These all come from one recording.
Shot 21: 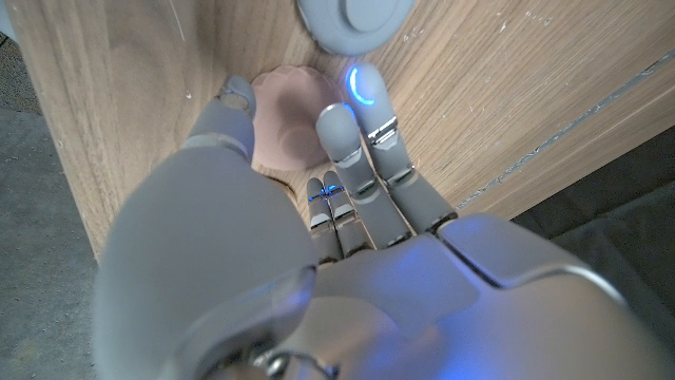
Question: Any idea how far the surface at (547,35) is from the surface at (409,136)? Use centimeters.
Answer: 11.3

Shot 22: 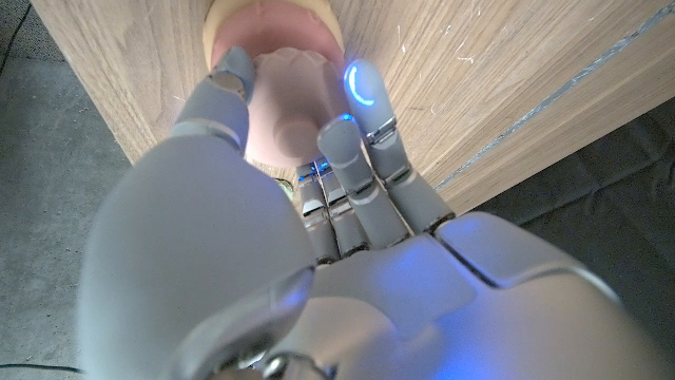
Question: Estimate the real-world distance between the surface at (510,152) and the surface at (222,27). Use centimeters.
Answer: 45.5

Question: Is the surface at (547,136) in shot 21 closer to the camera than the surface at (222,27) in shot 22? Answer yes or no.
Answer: no

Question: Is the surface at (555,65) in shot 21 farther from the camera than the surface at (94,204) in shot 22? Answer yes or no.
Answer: no

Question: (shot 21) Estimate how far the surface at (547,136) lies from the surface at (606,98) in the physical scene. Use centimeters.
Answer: 5.7

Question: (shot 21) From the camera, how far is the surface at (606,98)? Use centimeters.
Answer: 26.0

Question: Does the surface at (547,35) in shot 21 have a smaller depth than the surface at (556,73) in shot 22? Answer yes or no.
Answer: yes

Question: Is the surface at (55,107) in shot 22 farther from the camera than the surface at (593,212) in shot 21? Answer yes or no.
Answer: yes

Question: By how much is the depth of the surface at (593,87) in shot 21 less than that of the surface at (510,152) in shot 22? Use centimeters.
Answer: 16.5

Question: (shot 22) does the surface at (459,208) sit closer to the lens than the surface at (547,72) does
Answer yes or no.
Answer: no

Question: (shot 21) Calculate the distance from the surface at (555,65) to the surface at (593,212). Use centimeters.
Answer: 41.8

